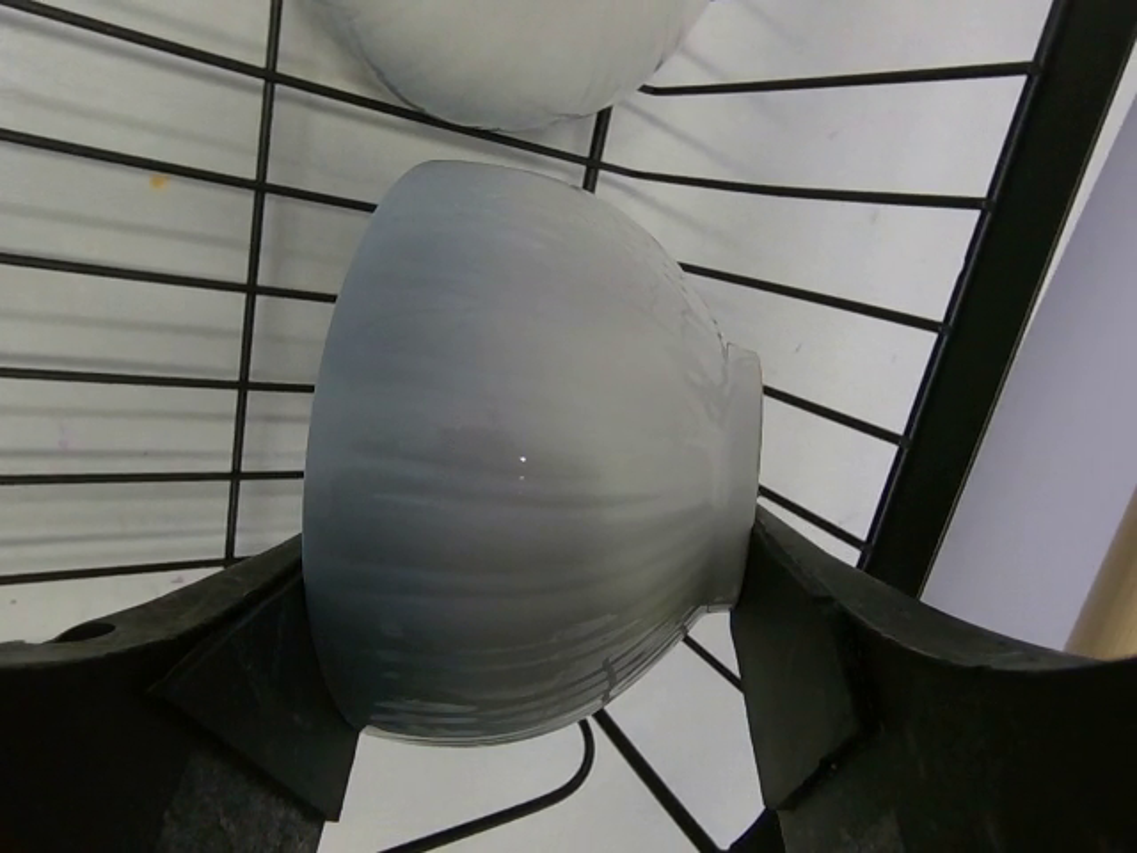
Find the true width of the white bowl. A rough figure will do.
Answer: 73 mm.
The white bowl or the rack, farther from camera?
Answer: The rack.
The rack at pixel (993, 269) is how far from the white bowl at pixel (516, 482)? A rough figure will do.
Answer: 112 mm.
